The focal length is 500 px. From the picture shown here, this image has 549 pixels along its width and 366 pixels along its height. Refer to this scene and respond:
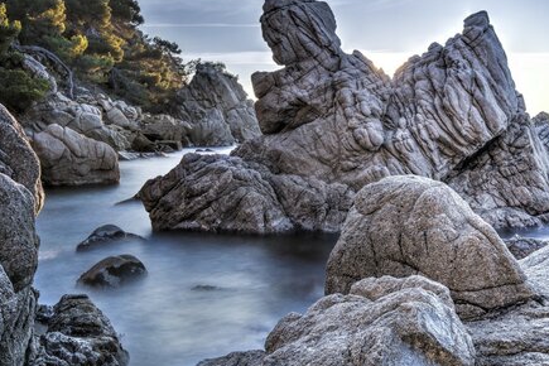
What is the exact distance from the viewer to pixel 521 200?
75.8 ft

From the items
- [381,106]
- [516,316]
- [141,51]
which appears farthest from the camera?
[141,51]

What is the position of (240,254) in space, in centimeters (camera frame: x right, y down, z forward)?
(-118, 248, 1746)

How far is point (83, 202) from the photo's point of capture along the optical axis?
25046 millimetres

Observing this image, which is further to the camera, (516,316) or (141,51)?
(141,51)

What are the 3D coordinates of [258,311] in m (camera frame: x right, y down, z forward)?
(-0.41, 3.24, 12.67)

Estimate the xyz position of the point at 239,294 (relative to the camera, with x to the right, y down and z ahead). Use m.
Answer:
(-0.97, 3.10, 13.93)

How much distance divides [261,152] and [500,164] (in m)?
11.7

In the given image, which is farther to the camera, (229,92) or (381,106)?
(229,92)

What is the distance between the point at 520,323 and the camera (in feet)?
18.9

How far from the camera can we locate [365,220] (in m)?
8.66

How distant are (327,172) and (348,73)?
5.54 metres

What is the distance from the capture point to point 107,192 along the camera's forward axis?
2780cm

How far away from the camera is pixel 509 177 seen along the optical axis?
23.7 m

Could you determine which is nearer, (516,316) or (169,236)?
(516,316)

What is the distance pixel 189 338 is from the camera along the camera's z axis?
425 inches

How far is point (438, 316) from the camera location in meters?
4.58

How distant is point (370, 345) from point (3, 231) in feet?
14.4

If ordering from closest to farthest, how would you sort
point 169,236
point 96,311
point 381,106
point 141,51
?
point 96,311, point 169,236, point 381,106, point 141,51

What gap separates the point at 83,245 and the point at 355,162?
39.1ft

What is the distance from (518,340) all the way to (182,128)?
55.1 meters

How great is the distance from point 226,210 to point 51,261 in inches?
261

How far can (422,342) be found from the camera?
13.8 ft
